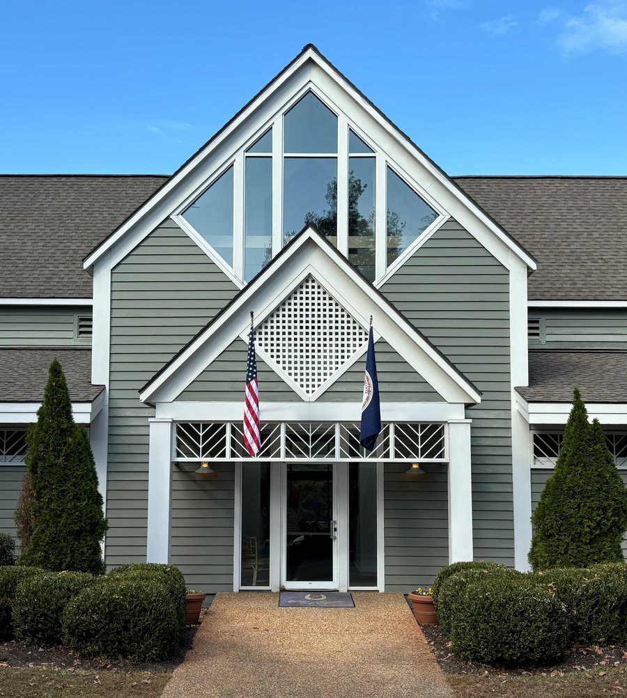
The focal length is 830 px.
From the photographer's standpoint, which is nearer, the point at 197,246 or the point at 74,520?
the point at 74,520

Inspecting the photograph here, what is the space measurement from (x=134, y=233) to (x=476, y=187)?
750 centimetres

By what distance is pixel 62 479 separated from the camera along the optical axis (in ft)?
34.2

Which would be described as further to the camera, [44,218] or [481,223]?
[44,218]

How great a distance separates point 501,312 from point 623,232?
4350 mm

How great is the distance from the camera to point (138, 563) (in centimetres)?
1134

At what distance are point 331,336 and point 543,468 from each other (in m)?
4.03

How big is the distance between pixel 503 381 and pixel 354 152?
4298 millimetres

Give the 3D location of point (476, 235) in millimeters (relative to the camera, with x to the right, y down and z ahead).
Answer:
(2572, -1790, 13062)

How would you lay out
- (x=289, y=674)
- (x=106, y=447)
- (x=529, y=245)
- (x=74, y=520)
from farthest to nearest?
(x=529, y=245)
(x=106, y=447)
(x=74, y=520)
(x=289, y=674)

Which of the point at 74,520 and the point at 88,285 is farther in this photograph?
the point at 88,285

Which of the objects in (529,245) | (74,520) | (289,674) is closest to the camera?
(289,674)

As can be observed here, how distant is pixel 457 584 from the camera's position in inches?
371

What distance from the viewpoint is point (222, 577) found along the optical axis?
12.7 meters

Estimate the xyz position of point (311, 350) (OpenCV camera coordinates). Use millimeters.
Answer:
(-25, 15, 11773)

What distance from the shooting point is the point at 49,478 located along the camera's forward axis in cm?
1041

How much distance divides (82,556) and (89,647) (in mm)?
1817

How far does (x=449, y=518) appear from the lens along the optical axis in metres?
12.3

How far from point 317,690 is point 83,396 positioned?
5899mm

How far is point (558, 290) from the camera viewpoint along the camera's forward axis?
14383 mm

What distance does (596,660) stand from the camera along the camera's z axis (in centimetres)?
868

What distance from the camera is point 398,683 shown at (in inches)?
332

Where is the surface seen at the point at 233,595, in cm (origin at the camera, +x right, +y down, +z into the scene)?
(-120, 371, 1242)
